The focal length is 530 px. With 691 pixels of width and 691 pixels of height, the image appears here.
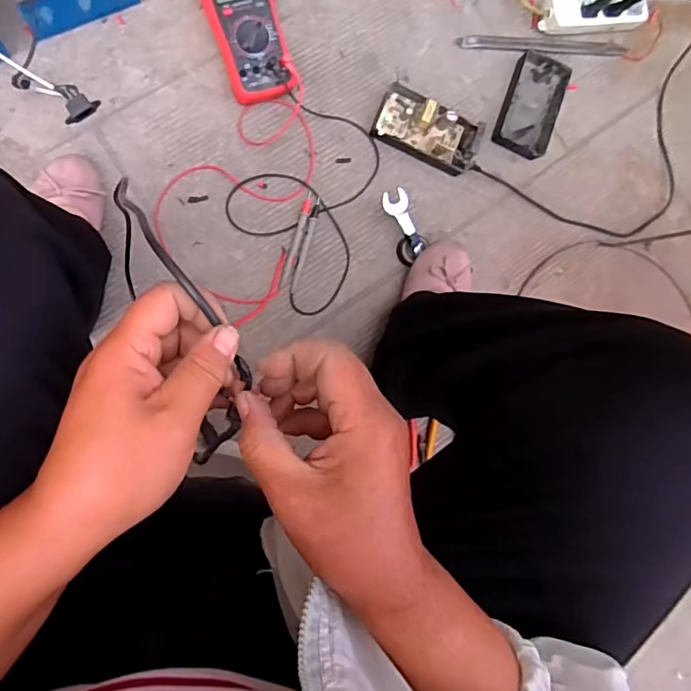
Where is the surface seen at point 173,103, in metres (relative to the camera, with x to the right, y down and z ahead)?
(-0.238, -0.336, 0.671)

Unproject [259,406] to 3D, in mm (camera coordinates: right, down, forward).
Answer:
(-46, 30, 272)

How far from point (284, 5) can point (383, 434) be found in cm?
71.0

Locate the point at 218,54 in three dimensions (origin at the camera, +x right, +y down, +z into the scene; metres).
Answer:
(-0.178, -0.408, 0.681)

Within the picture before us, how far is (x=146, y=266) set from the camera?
0.653 m

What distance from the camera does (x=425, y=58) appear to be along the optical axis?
30.46 inches

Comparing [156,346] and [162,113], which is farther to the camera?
[162,113]

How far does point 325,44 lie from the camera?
0.731 metres

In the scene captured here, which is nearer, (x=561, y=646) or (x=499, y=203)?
(x=561, y=646)

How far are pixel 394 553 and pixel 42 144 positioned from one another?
657mm

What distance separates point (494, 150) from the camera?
0.801 meters

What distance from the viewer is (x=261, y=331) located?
2.316 ft

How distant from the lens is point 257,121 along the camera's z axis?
701 millimetres

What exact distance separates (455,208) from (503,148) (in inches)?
4.67

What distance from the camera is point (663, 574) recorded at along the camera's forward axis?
14.23 inches

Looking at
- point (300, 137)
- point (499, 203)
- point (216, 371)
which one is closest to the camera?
point (216, 371)

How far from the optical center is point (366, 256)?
0.752 meters

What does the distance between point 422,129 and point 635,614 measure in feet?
2.010

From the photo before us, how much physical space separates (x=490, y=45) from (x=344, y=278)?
1.369 ft

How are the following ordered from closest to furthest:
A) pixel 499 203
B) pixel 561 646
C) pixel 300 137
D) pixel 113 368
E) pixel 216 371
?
pixel 113 368 < pixel 216 371 < pixel 561 646 < pixel 300 137 < pixel 499 203

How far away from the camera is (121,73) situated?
2.122ft

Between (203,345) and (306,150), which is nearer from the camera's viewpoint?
(203,345)

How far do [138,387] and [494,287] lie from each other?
664 mm
